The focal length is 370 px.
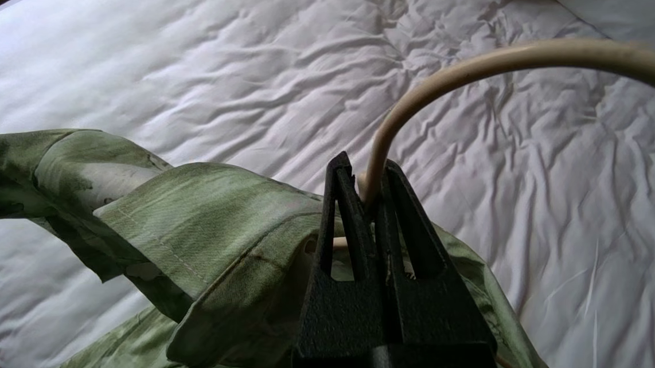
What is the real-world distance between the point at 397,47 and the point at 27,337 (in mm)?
675

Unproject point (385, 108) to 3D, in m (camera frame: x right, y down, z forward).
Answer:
(0.094, -0.124, 0.601)

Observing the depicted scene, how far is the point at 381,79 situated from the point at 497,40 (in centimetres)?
25.0

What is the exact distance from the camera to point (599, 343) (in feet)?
1.559

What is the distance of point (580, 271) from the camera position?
51.6cm

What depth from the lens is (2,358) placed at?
0.450 metres

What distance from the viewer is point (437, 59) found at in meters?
0.646

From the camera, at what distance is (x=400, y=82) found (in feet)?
2.038

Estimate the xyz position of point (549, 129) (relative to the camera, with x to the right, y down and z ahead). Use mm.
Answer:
(371, -92, 603)

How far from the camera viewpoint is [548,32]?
68.5cm

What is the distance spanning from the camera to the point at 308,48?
0.627 metres

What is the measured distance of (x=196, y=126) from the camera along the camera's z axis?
0.558 m

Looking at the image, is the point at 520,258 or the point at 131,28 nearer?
the point at 520,258

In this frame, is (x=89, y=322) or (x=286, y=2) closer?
(x=89, y=322)

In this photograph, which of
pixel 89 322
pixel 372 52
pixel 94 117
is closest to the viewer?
pixel 89 322

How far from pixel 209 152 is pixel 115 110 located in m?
0.156

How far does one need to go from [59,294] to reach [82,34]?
403 millimetres

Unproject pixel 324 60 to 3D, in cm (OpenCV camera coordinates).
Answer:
(-0.5, -20.8, 62.0)

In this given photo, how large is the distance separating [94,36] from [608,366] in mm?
885

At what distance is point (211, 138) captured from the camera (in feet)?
1.817

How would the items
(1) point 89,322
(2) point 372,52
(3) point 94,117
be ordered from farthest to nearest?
(2) point 372,52
(3) point 94,117
(1) point 89,322

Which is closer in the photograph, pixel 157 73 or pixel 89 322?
pixel 89 322

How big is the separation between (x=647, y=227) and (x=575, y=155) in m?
0.148
